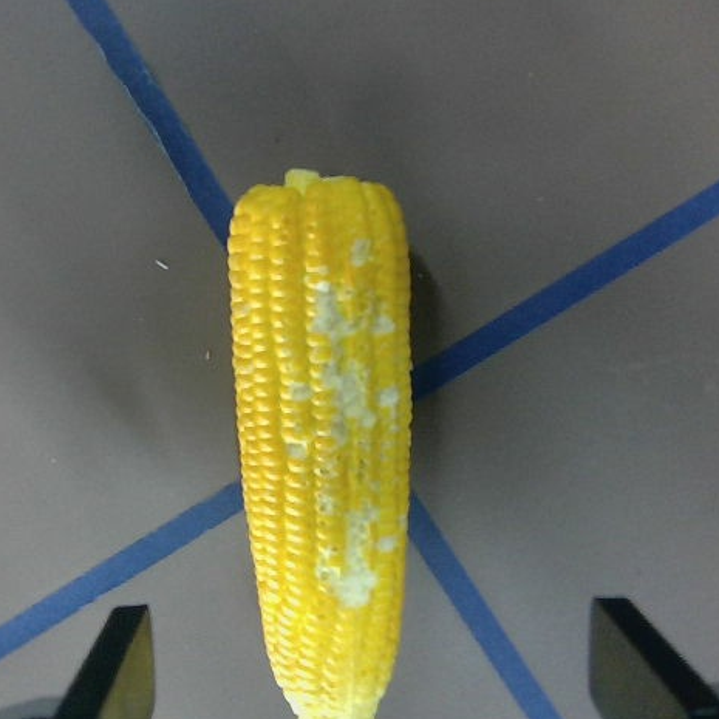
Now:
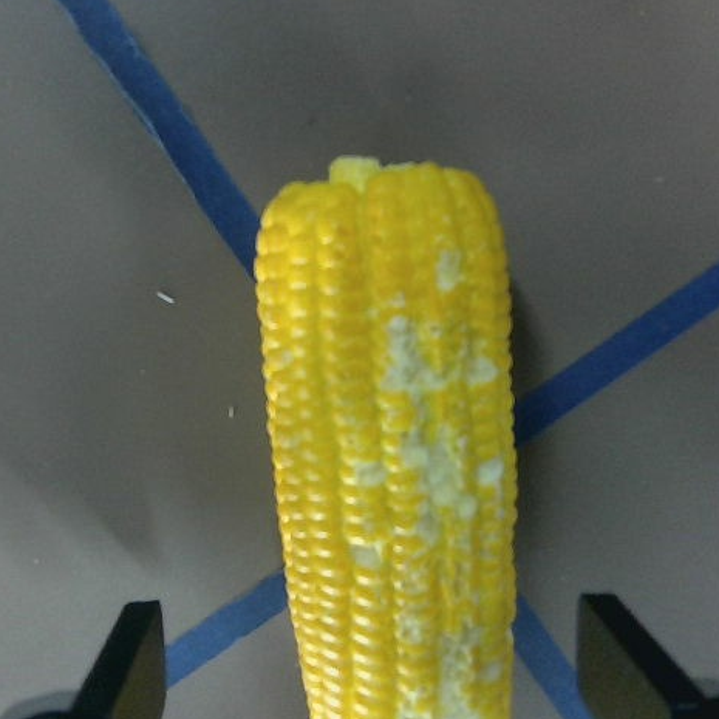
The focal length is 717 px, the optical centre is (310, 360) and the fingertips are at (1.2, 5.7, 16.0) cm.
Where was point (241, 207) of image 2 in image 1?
[221, 200]
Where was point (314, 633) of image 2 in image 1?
[259, 510]
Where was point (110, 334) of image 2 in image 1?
[118, 290]
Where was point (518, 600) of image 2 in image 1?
[413, 500]
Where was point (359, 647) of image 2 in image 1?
[289, 517]
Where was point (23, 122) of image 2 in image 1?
[61, 129]
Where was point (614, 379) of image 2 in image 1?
[503, 348]
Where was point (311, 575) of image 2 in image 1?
[258, 467]
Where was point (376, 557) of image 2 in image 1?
[303, 451]
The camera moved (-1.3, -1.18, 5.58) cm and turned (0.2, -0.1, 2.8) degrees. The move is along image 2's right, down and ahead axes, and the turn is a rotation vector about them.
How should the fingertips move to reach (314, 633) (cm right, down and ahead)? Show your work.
In image 1: (259, 510)
Lens distortion: small
Without the rotation = (259, 510) rotated by (-0.2, 0.1, -2.8) degrees = (268, 515)
Shift in y = 515 - 633 = -118 px
Pixels from centre = 515 - 360 = 155 px
Depth = (focal length * move down - pixels from centre * move ahead) / shift = (717 * (-1.18) - 155 * 5.58) / (-118) = (-846.06 - 864.9) / (-118) = -1710.96 / (-118) = 14.5 cm
Right of the camera = (x - centre x) * depth / focal length = (314 - 310) * 14.5 / 717 = 0.1 cm
Down from the camera = (y - centre y) * depth / focal length = (633 - 360) * 14.5 / 717 = 5.5 cm
From the fingertips = (right, down, depth) - fingertips = (0.1, 5.5, 14.5) - (1.2, 5.7, 16.0) = (-1.1, -0.2, -1.5) cm
Would closing now pinch that exact spot? yes
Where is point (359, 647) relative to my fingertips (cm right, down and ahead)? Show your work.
In image 1: (289, 517)
Lens distortion: small
Without the rotation = (289, 517) rotated by (-0.2, 0.1, -2.8) degrees = (298, 520)
Shift in y = 520 - 647 = -127 px
Pixels from centre = 520 - 360 = 160 px
Depth = (focal length * move down - pixels from centre * move ahead) / shift = (717 * (-1.18) - 160 * 5.58) / (-127) = (-846.06 - 892.8) / (-127) = -1738.86 / (-127) = 13.7 cm
Right of the camera = (x - centre x) * depth / focal length = (359 - 310) * 13.7 / 717 = 0.9 cm
Down from the camera = (y - centre y) * depth / focal length = (647 - 360) * 13.7 / 717 = 5.5 cm
From the fingertips = (right, down, depth) - fingertips = (0.9, 5.5, 13.7) - (1.2, 5.7, 16.0) = (-0.3, -0.2, -2.3) cm
Would closing now pinch that exact spot? yes
